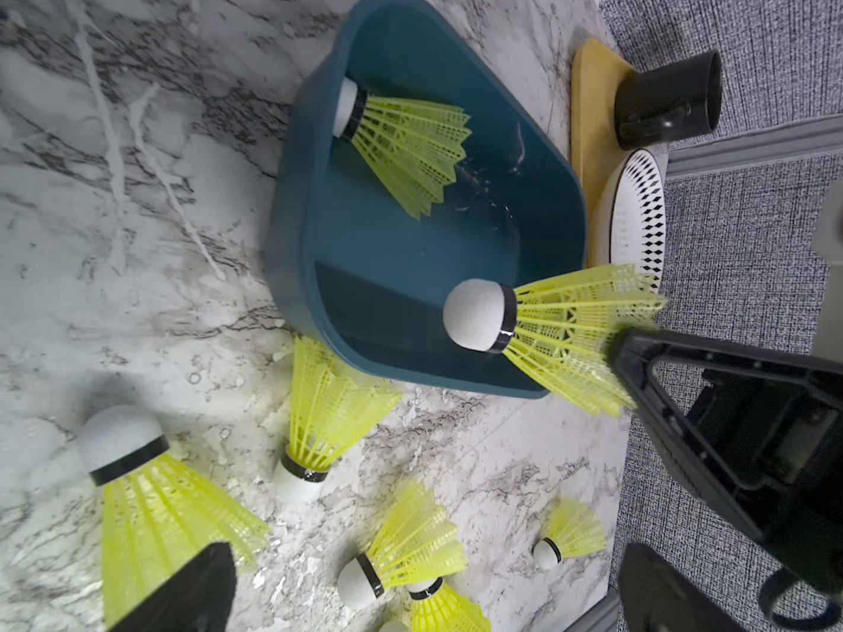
Input: how far is the shuttlecock near [405, 135] off the gripper line vertically in the hand cam
Answer in metres. Positive means down.
Output: -0.082
Input: what sideways move puts the gripper in line with the shuttlecock near [405, 135], in metres? Positive means right.
Output: -0.007
Input: Give the along-axis distance from the fingertip plane to the shuttlecock near [405, 135]. Answer in metres.
Output: 0.167
